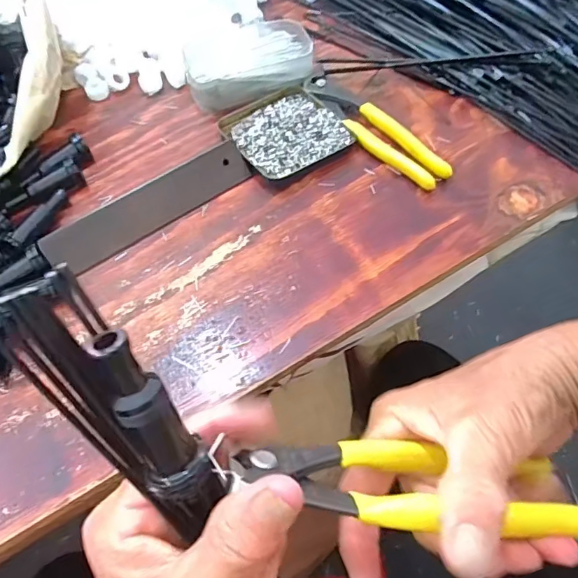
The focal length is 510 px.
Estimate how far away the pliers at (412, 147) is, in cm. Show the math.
Opposite edges: (310, 79), (442, 179)
Real span parallel to the image plane ≈ 15.0 cm
Span in the image = √((442 - 310)² + (179 - 79)²) = 166 px
Depth = focal length · real span / span in the image = 510 · 15.0 / 166 = 46.1 cm
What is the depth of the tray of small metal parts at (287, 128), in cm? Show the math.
Opposite edges: (245, 161), (342, 113)
Real span parallel to the image plane ≈ 9.8 cm
Span in the image = √((342 - 245)² + (161 - 113)²) = 108 px
Depth = focal length · real span / span in the image = 510 · 9.8 / 108 = 46.3 cm
